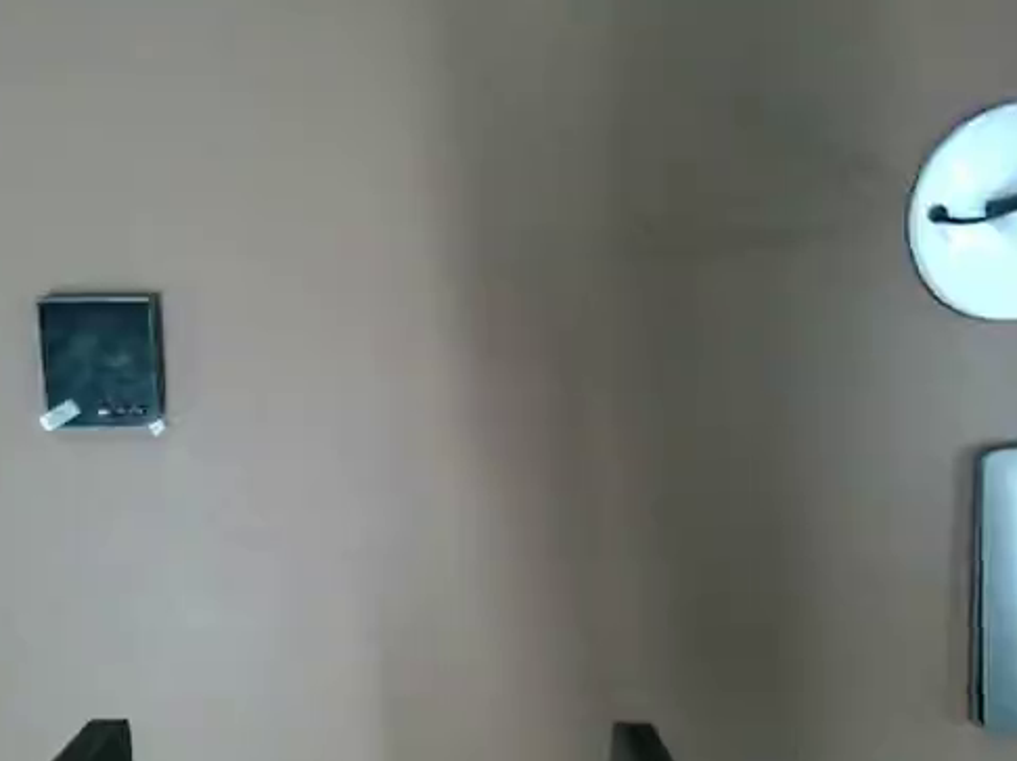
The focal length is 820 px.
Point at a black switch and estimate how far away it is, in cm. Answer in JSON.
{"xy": [103, 354], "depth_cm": 52.5}
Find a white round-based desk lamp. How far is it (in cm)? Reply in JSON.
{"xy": [999, 189], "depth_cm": 53.9}
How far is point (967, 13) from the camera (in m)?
0.53
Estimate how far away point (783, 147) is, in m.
0.54
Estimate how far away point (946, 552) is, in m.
0.58
